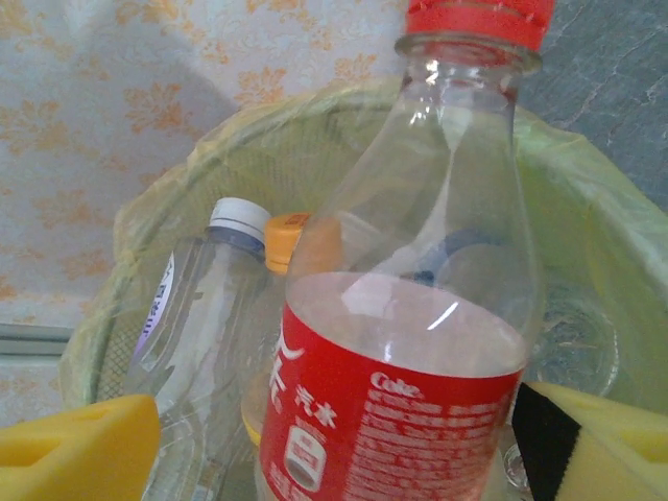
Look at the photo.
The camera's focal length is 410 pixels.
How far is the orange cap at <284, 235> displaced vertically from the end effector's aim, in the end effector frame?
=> In the gripper's frame, the orange cap at <284, 235> sits relative to its pointing line, up or down, at 1.2cm up.
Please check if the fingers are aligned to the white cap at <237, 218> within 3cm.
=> no
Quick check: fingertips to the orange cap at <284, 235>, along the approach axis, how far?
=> Along the tool axis, the orange cap at <284, 235> sits beyond the tool tip by 6.8cm.
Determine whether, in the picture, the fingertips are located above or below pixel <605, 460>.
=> In the picture, the fingertips are above pixel <605, 460>.
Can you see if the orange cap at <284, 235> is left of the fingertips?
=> yes
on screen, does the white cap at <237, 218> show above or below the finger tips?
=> The white cap at <237, 218> appears above the finger tips in the photo.
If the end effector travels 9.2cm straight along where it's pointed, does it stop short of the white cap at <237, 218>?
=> yes
